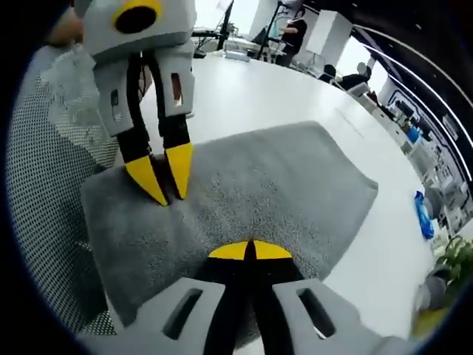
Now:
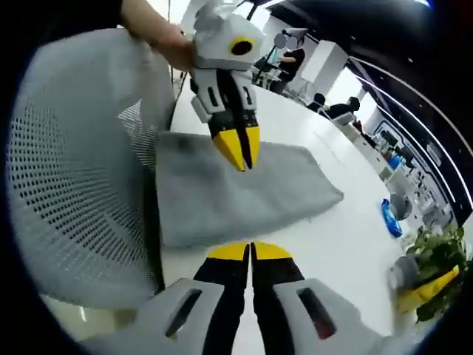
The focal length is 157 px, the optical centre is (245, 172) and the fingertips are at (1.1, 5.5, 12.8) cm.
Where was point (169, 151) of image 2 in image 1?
[100, 192]
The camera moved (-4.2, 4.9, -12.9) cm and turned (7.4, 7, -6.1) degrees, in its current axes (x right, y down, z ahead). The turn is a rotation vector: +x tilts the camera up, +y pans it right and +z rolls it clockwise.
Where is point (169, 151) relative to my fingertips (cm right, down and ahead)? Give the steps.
Match in image 1: (100, 192)
Lens distortion: too large to triangulate
Depth by eye ≈ 20.7 cm
Right of the camera ≈ -11.0 cm
Down from the camera ≈ -3.1 cm
Offset = (right, down, depth) - fingertips = (-11.0, -3.1, 20.7) - (1.1, 5.5, 12.8) = (-12.1, -8.6, 7.9) cm
Between the fingers? no
